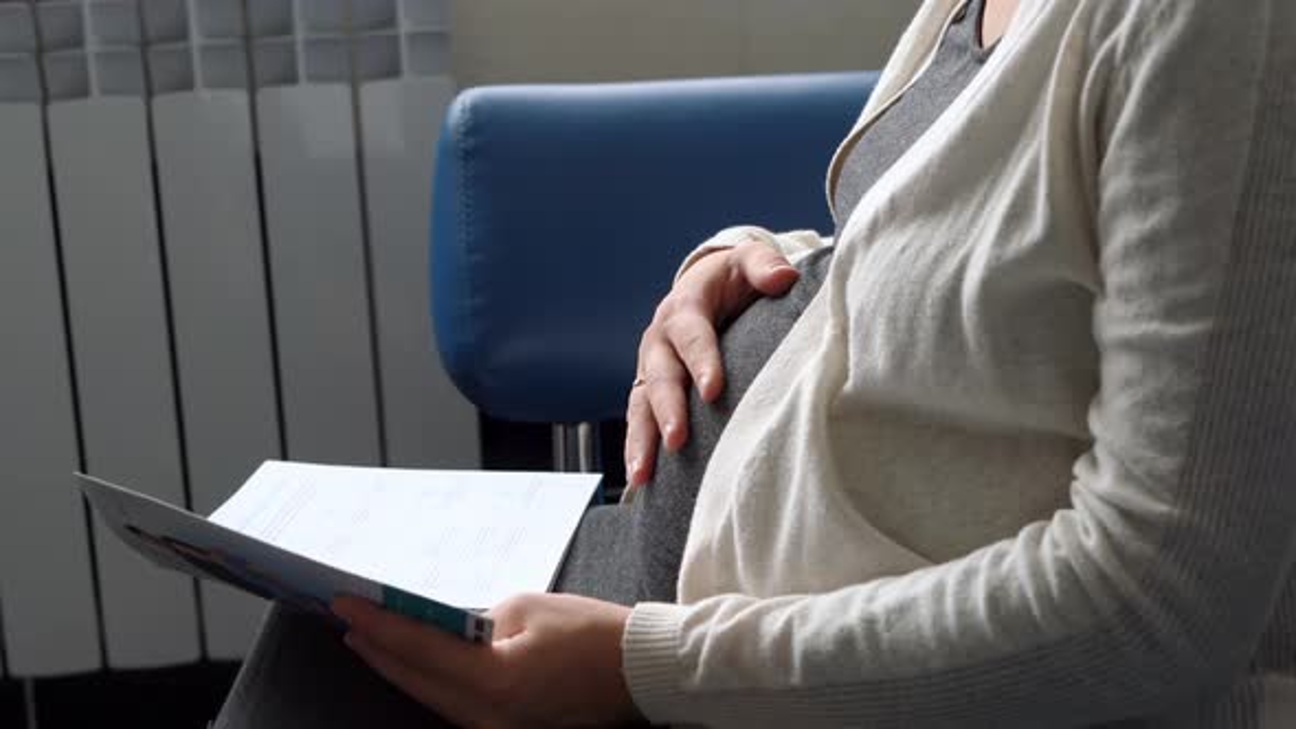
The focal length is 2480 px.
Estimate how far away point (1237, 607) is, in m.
1.034
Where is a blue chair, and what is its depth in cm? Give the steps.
Position in the image: (607, 222)
Edges: (440, 350), (870, 73)
Apparent size = √((870 − 440)² + (350 − 73)²) = 511 px
Real size ≈ 38.0 cm
Depth = focal length × real size ÷ apparent size = 2480 × 38.0 ÷ 511 = 184.4 cm
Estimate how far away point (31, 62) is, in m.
2.103
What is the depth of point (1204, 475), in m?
1.009
